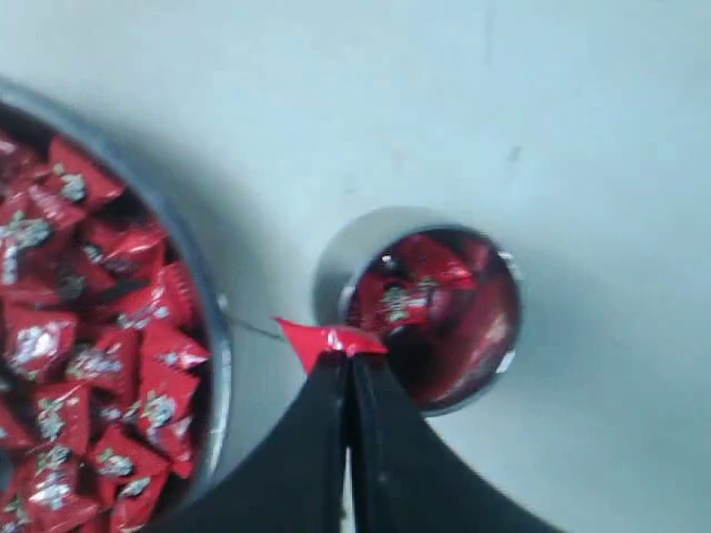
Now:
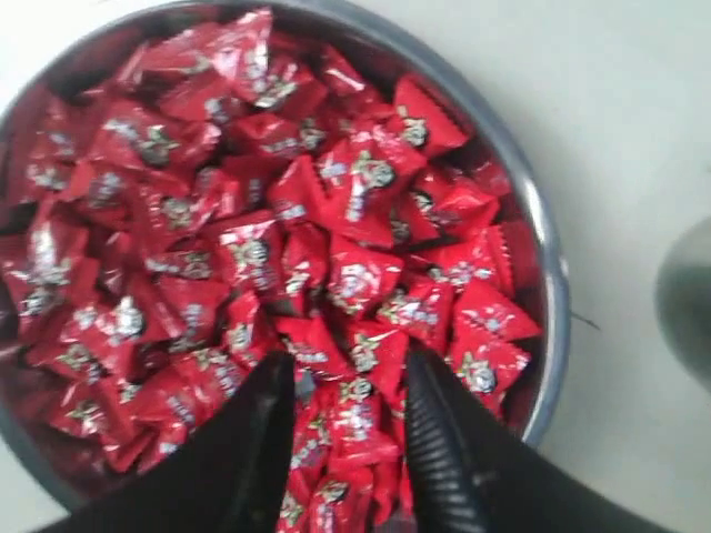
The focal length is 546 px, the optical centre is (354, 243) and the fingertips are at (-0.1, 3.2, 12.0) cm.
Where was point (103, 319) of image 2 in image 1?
out of view
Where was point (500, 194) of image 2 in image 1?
[163, 237]
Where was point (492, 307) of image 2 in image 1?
[170, 342]
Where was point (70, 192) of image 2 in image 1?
out of view
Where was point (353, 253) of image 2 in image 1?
[27, 317]
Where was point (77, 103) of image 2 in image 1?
out of view
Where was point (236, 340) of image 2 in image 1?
out of view
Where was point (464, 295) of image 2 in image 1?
[146, 337]
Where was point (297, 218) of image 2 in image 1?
out of view
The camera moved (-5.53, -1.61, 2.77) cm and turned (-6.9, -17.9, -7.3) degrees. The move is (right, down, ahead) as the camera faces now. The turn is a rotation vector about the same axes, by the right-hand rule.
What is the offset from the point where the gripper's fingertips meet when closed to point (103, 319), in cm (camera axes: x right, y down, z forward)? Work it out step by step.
Match in image 1: out of view, so can't triangulate
Estimated depth ≈ 22.9 cm
Right of the camera = (x − centre x) × depth ÷ focal length = (103 − 354) × 22.9 ÷ 546 = -10.5 cm
Down from the camera = (y − centre y) × depth ÷ focal length = (319 − 243) × 22.9 ÷ 546 = 3.2 cm
Offset = (right, down, depth) − fingertips = (-10.5, 3.2, 22.9) − (-0.1, 3.2, 12.0) = (-10.4, 0.0, 10.9) cm
Between the fingers? no
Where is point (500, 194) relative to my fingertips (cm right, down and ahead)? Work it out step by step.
Match in image 1: (163, 237)
Lens distortion: small
With the camera's turn undone = (163, 237) rotated by (6.9, 17.9, 7.3) degrees = (346, 160)
Parallax in x = 346 − 500 = -154 px
Pixels from centre = 346 − 354 = -8 px
Depth = (focal length × move right − pixels from centre × move ahead) ÷ parallax = (546 × (-5.53) − (-8) × 2.77) ÷ (-154) = (-3019.38 − (-22.16)) ÷ (-154) = -2997.22 ÷ (-154) = 19.5 cm
Right of the camera = (x − centre x) × depth ÷ focal length = (500 − 354) × 19.5 ÷ 546 = 5.2 cm
Down from the camera = (y − centre y) × depth ÷ focal length = (194 − 243) × 19.5 ÷ 546 = -1.8 cm
Offset = (right, down, depth) − fingertips = (5.2, -1.8, 19.5) − (-0.1, 3.2, 12.0) = (5.3, -5.0, 7.5) cm
Between the fingers? no
